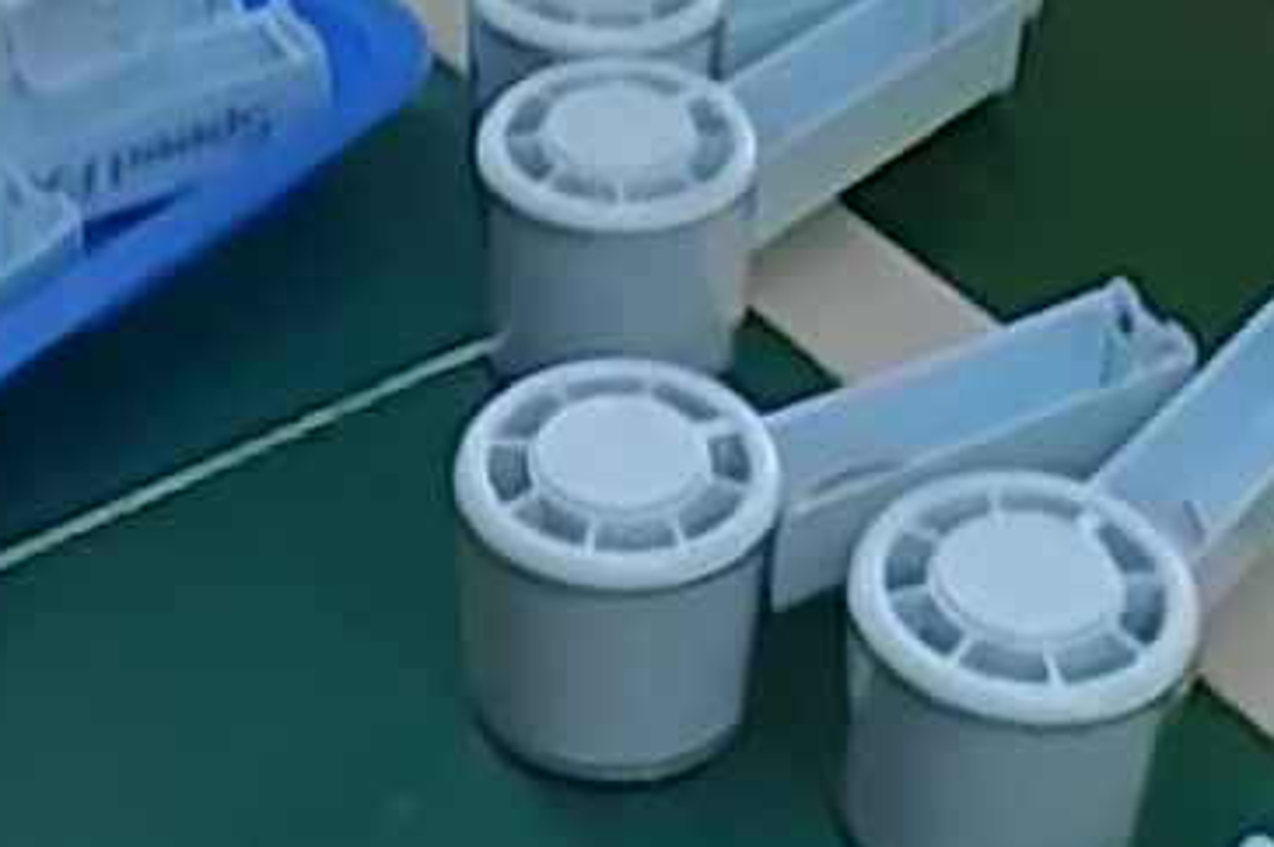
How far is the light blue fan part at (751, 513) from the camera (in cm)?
51.6
